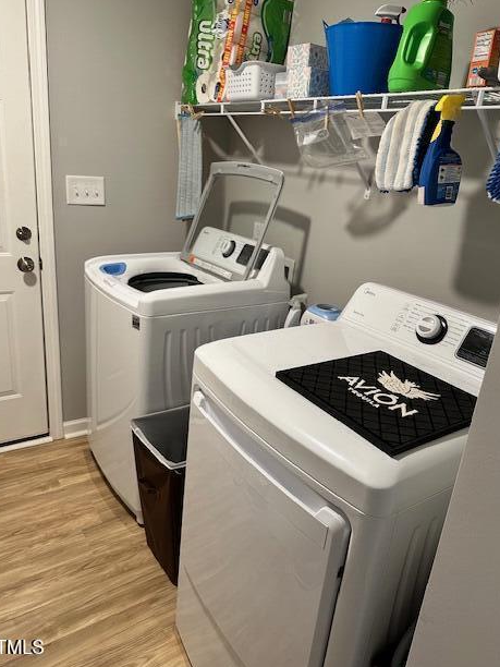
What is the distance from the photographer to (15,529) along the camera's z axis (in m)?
1.91

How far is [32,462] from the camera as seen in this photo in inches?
90.8

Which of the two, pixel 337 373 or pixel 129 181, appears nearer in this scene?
pixel 337 373

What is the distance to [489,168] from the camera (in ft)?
4.49

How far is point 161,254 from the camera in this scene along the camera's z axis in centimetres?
231

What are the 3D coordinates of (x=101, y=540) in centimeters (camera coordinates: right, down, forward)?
(-59, 82, 190)

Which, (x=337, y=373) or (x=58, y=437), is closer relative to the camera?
(x=337, y=373)

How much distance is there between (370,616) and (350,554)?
0.14 meters

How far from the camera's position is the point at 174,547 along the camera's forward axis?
5.40 ft

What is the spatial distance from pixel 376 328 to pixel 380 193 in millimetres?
571

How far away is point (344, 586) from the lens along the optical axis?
84 cm

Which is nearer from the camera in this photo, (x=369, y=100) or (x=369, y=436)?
(x=369, y=436)

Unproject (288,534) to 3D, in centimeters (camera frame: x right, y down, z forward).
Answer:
(7, 39, 92)

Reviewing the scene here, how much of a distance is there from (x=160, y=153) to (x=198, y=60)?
1.55 feet

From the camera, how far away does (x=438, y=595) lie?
0.63 meters

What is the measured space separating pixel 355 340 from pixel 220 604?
80 cm

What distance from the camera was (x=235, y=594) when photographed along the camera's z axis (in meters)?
1.14

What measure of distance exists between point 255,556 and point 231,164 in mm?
1600

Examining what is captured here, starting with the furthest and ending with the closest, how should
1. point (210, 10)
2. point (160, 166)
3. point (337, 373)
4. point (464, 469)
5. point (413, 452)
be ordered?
1. point (160, 166)
2. point (210, 10)
3. point (337, 373)
4. point (413, 452)
5. point (464, 469)

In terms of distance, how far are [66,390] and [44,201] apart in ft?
3.10

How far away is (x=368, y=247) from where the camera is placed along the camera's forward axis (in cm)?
179

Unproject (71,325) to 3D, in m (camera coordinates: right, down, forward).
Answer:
(-0.89, -0.04, 2.38)

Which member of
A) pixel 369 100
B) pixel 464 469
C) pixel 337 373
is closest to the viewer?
pixel 464 469
